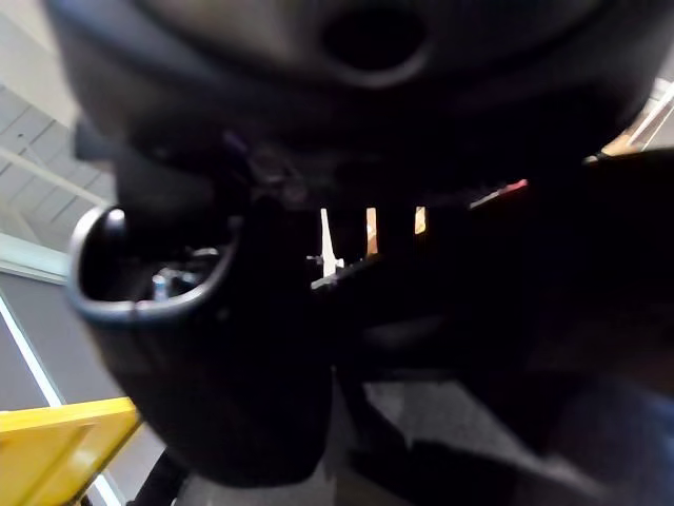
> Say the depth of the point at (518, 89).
From the lens, the point at (518, 89) is about 4.9 cm away.
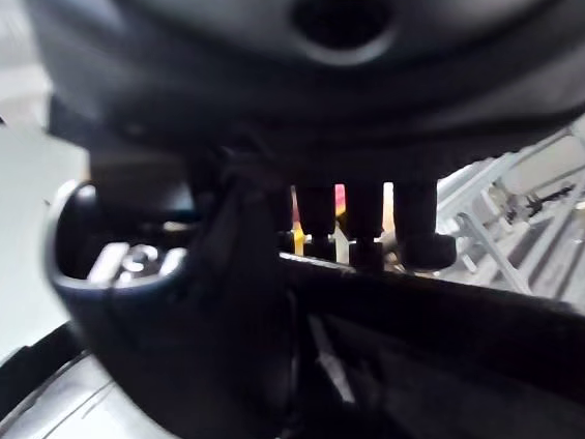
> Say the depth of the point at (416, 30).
From the lens, the point at (416, 30) is about 4.4 cm away.
